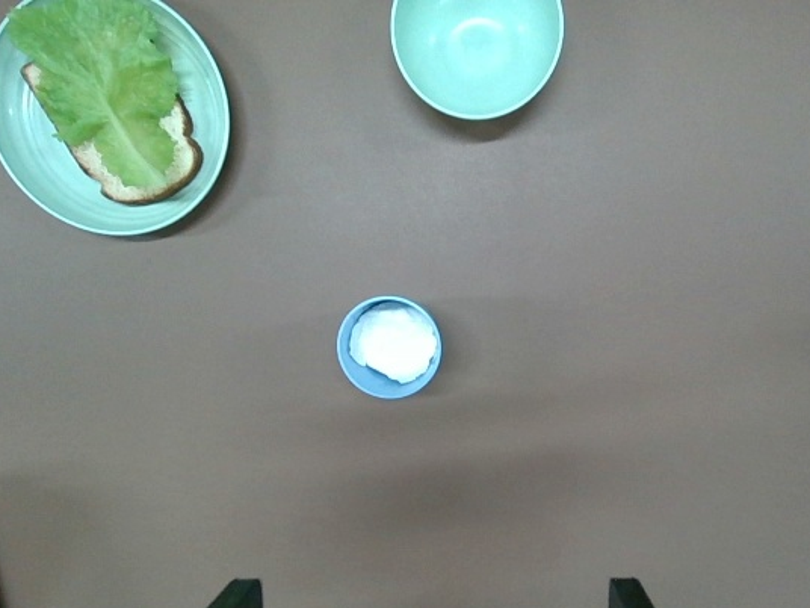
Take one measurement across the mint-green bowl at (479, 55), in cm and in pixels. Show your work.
Physical size ≈ 12.6 cm
Edge pixels: (396, 60), (556, 60)
Size in the image = 556 - 396 = 160 px
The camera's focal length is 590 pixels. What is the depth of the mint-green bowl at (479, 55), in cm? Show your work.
Depth = focal length * physical size / size in the image = 590 * 12.6 / 160 = 46.5 cm
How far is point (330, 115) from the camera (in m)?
0.499
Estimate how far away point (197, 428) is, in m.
0.550
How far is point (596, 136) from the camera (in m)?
0.508
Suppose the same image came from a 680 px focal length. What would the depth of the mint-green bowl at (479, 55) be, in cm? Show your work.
Depth = focal length * physical size / size in the image = 680 * 12.6 / 160 = 53.5 cm
